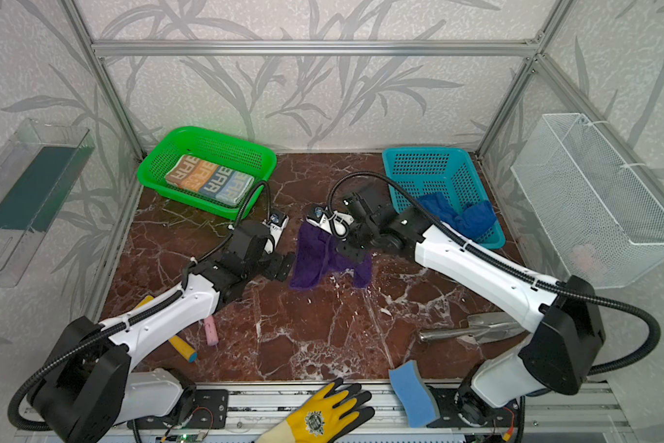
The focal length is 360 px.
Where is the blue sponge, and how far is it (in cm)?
(417, 400), 73.1 cm
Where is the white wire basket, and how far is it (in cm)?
(608, 216), 63.4 cm
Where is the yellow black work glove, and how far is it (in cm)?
(310, 437), 70.4 cm
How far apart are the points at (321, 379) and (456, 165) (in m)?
0.733
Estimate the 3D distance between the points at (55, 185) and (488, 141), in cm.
124.4
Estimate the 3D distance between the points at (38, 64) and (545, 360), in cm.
106.8
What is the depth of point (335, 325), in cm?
86.9
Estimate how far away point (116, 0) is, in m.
0.887
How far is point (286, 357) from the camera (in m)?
0.826
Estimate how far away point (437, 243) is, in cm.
53.5
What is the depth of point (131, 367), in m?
0.435
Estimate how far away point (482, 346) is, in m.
0.842
